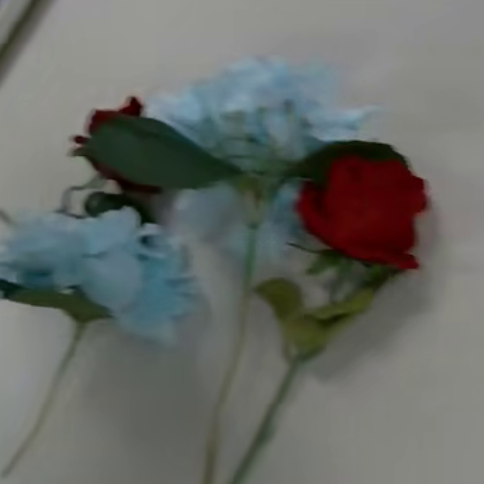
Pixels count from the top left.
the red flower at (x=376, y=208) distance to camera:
0.34 meters
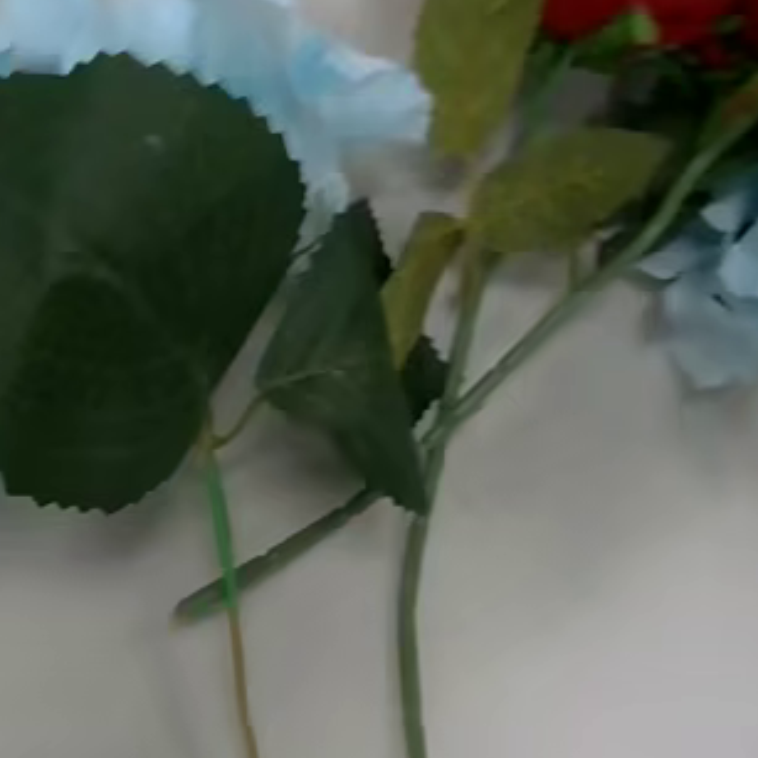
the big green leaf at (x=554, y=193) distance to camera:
0.29 meters
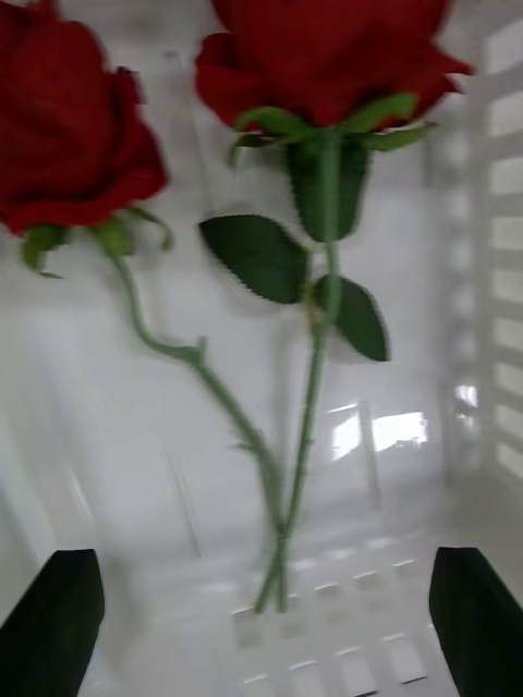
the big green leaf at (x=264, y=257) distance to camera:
0.20 meters
